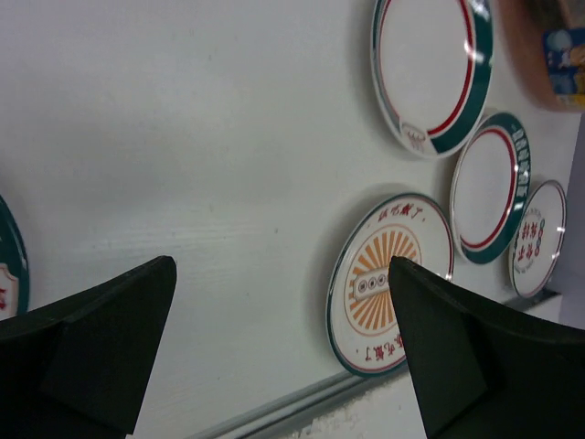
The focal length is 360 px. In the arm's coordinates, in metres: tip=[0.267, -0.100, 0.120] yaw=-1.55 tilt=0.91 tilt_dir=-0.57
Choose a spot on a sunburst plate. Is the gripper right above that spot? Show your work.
Sunburst plate: at (379, 283)
Spot straight below the gripper: (184, 224)
Offset right in the image ≈ 0.206 m
Offset up in the image ≈ -0.087 m
Image right, in the arm's axes = (cos(yaw), sin(yaw)) = (cos(-1.55), sin(-1.55)) = (0.021, -1.000)
Image up, in the arm's axes = (-sin(yaw), cos(yaw)) = (1.000, 0.021)
Move = offset right * image right + offset up * image up = 0.206 * (0.021, -1.000) + (-0.087) * (1.000, 0.021) = (-0.083, -0.208) m
New position = tip + move = (0.267, -0.100) + (-0.083, -0.208) = (0.184, -0.308) m
Length of the move = sqrt((-0.083)^2 + (-0.208)^2) = 0.224 m
Lined up (within 0.02 m)? 0.224 >= 0.02, so no
